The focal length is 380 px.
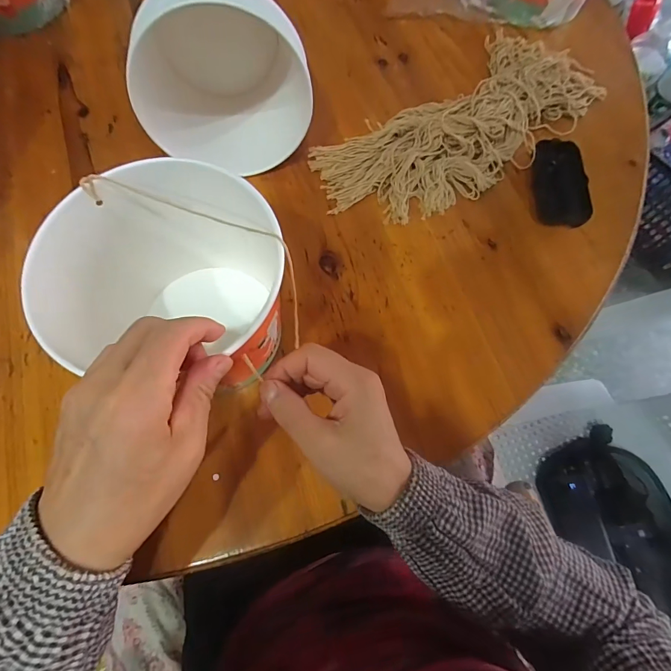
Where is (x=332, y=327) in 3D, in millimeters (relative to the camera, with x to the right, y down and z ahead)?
(-3, -8, 381)

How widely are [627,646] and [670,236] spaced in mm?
1349

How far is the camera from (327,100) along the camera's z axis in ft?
1.584

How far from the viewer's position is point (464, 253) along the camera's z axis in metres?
0.414

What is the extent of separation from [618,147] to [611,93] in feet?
0.311

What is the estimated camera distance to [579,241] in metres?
0.421

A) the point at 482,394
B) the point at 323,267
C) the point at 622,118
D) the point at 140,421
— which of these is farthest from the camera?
the point at 622,118

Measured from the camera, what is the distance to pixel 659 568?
63.8 cm

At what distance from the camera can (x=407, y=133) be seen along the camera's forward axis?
442 mm

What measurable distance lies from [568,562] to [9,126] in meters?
0.719

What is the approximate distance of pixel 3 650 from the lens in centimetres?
15.9

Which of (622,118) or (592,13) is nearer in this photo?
(622,118)

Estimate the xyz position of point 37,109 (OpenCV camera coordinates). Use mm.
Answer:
(-365, -277, 468)

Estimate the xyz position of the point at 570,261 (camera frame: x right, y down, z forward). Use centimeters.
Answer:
(25.2, -8.0, 41.0)

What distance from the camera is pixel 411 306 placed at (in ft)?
1.284

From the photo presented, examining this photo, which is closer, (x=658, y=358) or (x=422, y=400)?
(x=422, y=400)

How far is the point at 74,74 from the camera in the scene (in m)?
0.489

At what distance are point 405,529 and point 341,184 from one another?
1.158ft

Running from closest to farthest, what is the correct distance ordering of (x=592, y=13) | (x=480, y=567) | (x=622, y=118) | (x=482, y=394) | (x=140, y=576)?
(x=480, y=567) < (x=140, y=576) < (x=482, y=394) < (x=622, y=118) < (x=592, y=13)

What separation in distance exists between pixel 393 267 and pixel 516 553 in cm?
27.3

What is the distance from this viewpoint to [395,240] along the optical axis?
417 millimetres

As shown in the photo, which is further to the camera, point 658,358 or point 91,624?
point 658,358

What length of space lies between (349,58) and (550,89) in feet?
0.842
